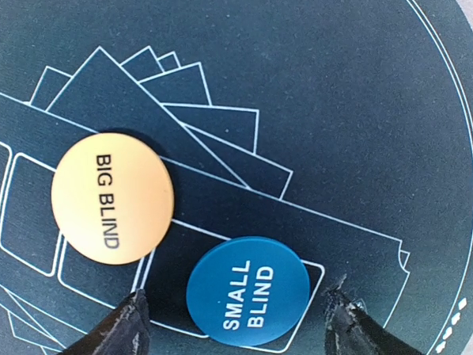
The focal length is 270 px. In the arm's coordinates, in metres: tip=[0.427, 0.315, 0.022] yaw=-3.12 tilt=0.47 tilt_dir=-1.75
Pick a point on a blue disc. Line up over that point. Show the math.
Blue disc: at (248, 285)
Spot straight below the gripper: (236, 305)
Offset right in the image ≈ 0.004 m
Offset up in the image ≈ 0.008 m
Image right, in the arm's axes = (cos(yaw), sin(yaw)) = (cos(-3.12), sin(-3.12)) = (-1.000, -0.022)
Image up, in the arm's axes = (-sin(yaw), cos(yaw)) = (0.022, -1.000)
Move = offset right × image right + offset up × image up = 0.004 × (-1.000, -0.022) + 0.008 × (0.022, -1.000) = (-0.004, -0.008) m
Goal = tip + move = (0.427, 0.315) + (-0.004, -0.008) = (0.423, 0.307) m
Length of the move = √((-0.004)² + (-0.008)²) = 0.009 m
Already lined up (within 0.02 m)? 0.009 < 0.02, so yes
